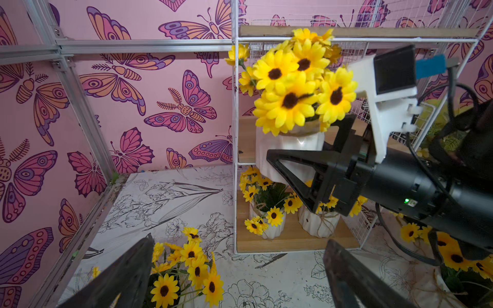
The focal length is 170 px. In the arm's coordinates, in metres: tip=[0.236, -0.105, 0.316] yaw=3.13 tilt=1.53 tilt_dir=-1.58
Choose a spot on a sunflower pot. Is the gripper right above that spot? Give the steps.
Sunflower pot: pixel (305, 138)
Where the gripper would land: below the image
Error right in the image: about 0.077 m
Error up in the image: about 0.120 m
Image right, in the arm's axes = (cos(yaw), sin(yaw)) = (cos(3.13), sin(3.13)) = (-1.000, 0.012)
Image up, in the arm's axes = (-sin(yaw), cos(yaw)) = (-0.012, -1.000)
Move = error right * image right + error up * image up = 0.077 * (-1.000, 0.012) + 0.120 * (-0.012, -1.000) = (-0.078, -0.119) m
New position = tip + move = (0.236, -0.105) + (-0.078, -0.119) = (0.158, -0.224) m
Distance to move = sqrt((-0.078)^2 + (-0.119)^2) = 0.142 m
Lined up (within 0.02 m)? 0.142 >= 0.02, so no
